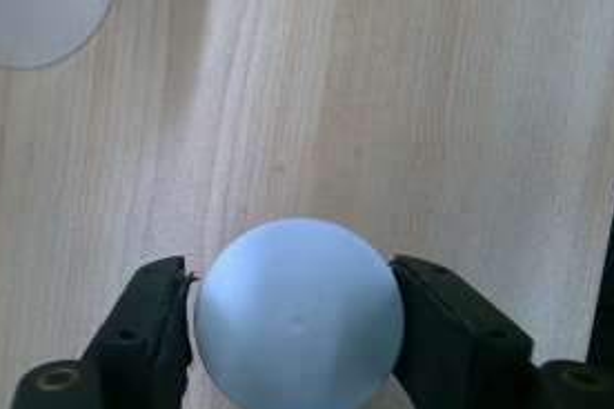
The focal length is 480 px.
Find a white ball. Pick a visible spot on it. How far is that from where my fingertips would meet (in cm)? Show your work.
Where the fingertips would meet: pixel (279, 299), depth ≈ 11.4 cm
White ball: pixel (299, 307), depth ≈ 8.8 cm
Forward = object depth − fingertip depth = 8.8 − 11.4 = -2.6 cm
Right of the fingertips ≈ 0.1 cm
Down from the fingertips ≈ 0.0 cm
Straight-line distance = √(forward² + right² + down²) = √((-2.6)² + 0.1² + 0.0²) = 2.6 cm
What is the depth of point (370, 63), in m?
0.139
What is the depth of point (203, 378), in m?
0.148
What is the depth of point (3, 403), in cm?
15.2
